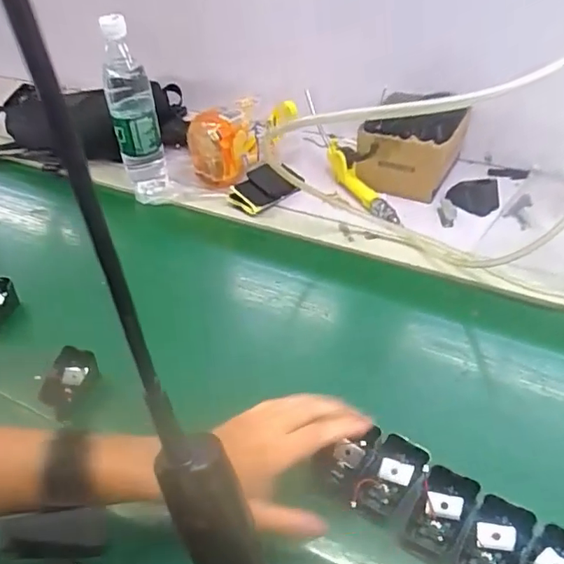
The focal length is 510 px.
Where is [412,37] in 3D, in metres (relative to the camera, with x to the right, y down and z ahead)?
(0.210, -0.382, 0.970)

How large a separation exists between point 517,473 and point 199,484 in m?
0.498

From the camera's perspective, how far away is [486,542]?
39.1 centimetres

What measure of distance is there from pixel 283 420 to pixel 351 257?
1.260 ft

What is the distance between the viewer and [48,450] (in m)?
0.349

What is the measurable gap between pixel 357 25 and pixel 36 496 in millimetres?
967

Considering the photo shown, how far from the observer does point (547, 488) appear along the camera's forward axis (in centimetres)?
57.1

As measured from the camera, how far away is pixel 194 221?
2.665 ft

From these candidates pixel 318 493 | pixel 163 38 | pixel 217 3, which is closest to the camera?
pixel 318 493

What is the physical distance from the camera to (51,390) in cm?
53.0

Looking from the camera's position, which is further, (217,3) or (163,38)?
(163,38)

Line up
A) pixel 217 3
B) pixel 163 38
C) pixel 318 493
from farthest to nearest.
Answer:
pixel 163 38
pixel 217 3
pixel 318 493

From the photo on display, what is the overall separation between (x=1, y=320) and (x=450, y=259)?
1.890 ft

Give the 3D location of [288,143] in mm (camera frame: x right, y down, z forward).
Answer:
(6, -201, 871)

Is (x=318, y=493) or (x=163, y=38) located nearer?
(x=318, y=493)

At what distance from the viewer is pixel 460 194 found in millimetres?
757

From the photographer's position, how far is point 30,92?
43.83 inches

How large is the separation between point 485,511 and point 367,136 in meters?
0.534

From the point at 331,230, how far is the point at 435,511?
42.8 cm

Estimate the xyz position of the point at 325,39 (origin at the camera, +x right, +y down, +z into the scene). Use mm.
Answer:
(74, -427, 1081)

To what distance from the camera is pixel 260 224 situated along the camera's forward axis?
2.523ft

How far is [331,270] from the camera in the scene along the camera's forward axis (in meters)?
0.744
